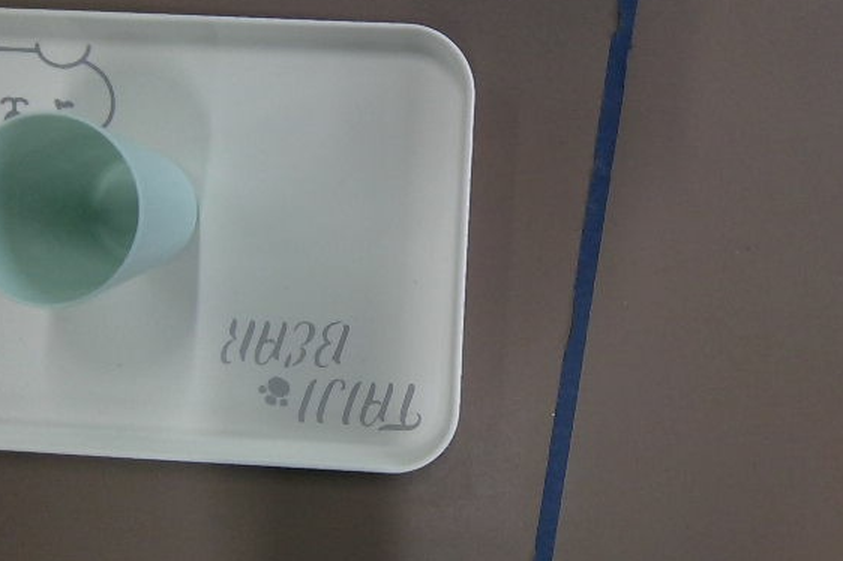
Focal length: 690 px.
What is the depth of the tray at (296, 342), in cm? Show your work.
Actual size ~ 22.5 cm
Opposite edges: (205, 460), (222, 18)
Size in the image = sqrt((222 - 205)**2 + (460 - 18)**2) = 442 px
Distance = focal length * actual size / size in the image = 690 * 22.5 / 442 = 35.1 cm
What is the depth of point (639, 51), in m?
0.345
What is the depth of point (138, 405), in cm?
36.1
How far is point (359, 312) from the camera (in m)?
0.356
